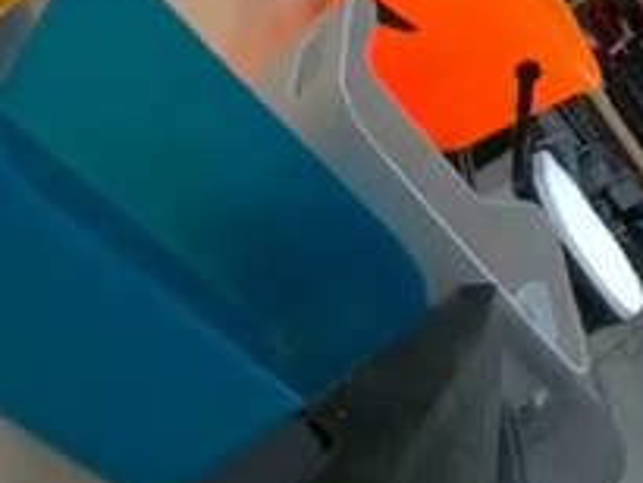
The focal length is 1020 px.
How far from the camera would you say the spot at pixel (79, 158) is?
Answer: 37.1cm
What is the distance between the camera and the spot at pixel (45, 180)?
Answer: 36.1cm
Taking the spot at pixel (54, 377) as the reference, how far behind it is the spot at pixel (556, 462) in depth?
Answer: 18.6cm
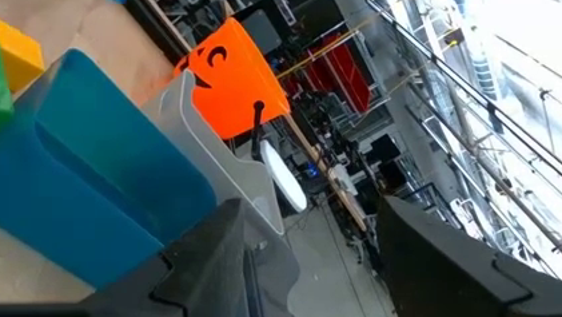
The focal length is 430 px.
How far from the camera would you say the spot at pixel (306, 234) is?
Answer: 400.4cm
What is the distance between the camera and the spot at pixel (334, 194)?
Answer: 272.2cm
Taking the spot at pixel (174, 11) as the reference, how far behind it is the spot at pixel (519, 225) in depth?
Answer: 206.8cm
